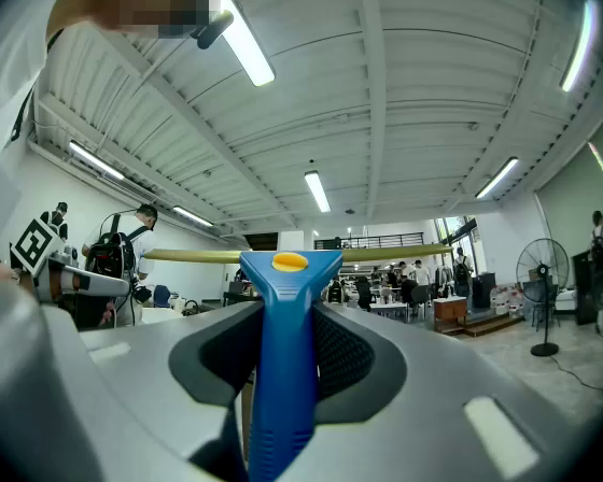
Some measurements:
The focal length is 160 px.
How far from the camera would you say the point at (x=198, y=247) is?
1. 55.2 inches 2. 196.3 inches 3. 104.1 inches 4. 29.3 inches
2.

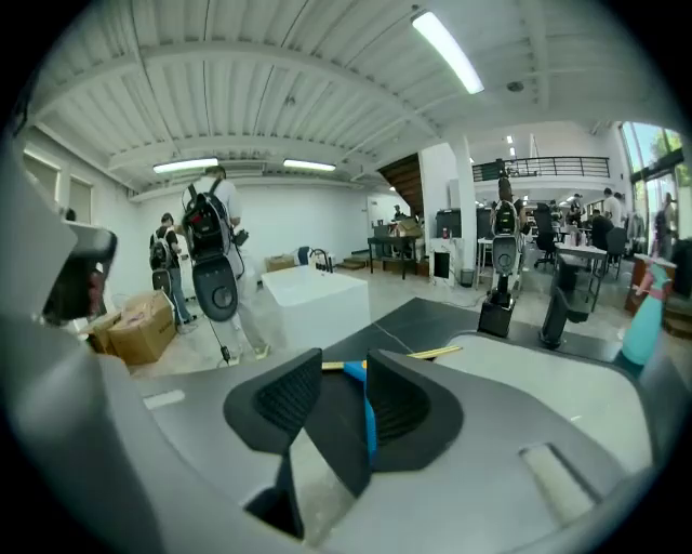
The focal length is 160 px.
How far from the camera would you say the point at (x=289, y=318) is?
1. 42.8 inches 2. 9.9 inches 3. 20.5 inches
1.

